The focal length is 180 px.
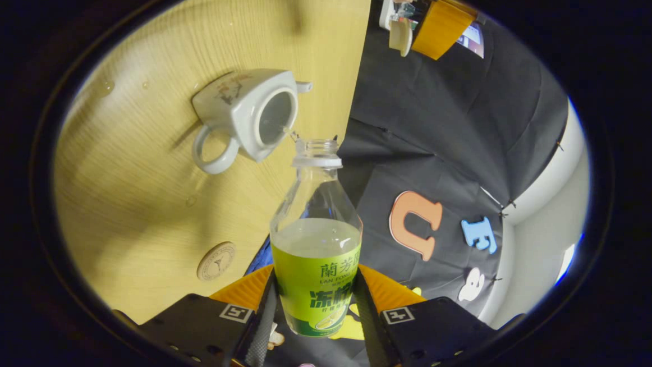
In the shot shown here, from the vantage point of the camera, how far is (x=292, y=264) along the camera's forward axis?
9.1 centimetres

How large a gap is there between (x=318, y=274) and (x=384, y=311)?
4.3cm

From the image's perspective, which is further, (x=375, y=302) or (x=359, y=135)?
(x=359, y=135)

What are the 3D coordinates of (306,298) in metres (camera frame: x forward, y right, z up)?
(0.093, -0.011, -0.080)

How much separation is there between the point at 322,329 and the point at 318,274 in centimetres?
7.0

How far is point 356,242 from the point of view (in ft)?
0.320

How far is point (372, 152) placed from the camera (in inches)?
31.38

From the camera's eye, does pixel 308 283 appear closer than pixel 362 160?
Yes

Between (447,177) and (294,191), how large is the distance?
90.5 centimetres

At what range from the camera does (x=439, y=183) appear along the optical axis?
760 mm

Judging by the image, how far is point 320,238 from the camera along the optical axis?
9.2 centimetres

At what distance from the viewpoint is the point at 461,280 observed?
54.9cm

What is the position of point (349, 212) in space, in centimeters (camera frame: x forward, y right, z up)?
(10.2, 1.4, -1.8)

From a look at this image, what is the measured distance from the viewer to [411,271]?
58.3cm

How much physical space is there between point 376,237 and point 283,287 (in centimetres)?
61.4

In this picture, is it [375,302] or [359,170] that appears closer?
[375,302]

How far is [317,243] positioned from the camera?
91 millimetres
